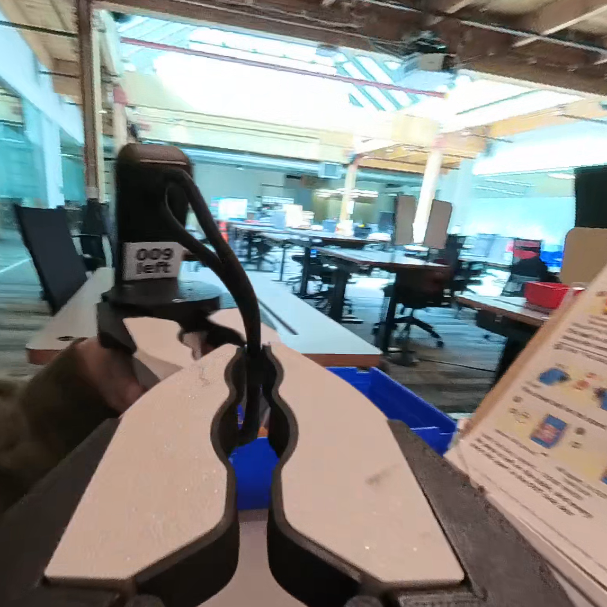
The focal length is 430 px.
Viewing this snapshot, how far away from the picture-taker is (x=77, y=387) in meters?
0.283

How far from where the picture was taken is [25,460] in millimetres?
276

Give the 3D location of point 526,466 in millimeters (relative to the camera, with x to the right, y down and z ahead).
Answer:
(193, 147, 379)

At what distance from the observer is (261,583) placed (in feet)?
1.177

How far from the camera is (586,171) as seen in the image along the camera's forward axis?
6.022ft

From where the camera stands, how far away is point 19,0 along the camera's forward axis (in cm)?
500.6

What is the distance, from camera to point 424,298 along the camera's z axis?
3.931 metres

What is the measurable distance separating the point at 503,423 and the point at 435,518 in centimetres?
39.9

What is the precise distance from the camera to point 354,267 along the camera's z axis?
3.910 meters

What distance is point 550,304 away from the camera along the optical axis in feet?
7.503

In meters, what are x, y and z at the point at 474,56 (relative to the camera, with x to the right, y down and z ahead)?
(1.935, -2.757, 5.844)

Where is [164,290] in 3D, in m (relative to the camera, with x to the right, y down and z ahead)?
(-0.090, -0.006, 0.271)

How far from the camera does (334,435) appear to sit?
88mm
